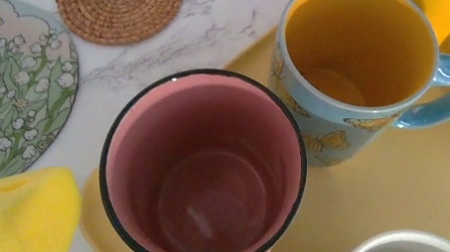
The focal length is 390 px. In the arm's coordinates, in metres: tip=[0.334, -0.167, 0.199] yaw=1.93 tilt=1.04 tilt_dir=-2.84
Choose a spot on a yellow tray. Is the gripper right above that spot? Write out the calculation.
Yellow tray: at (391, 180)
Where the gripper would land: (256, 231)
Offset right in the picture ≈ 0.104 m
Offset up in the picture ≈ 0.050 m
Picture right, in the arm's axes = (cos(yaw), sin(yaw)) = (cos(1.93), sin(1.93)) = (-0.352, 0.936)
Picture up, in the arm's axes = (-sin(yaw), cos(yaw)) = (-0.936, -0.352)
Move = offset right * picture right + offset up * picture up = 0.104 * (-0.352, 0.936) + 0.050 * (-0.936, -0.352) = (-0.083, 0.080) m
New position = tip + move = (0.334, -0.167) + (-0.083, 0.080) = (0.251, -0.087) m
Length of the move = sqrt((-0.083)^2 + 0.080^2) = 0.115 m
Lined up (within 0.02 m)? 0.115 >= 0.02, so no
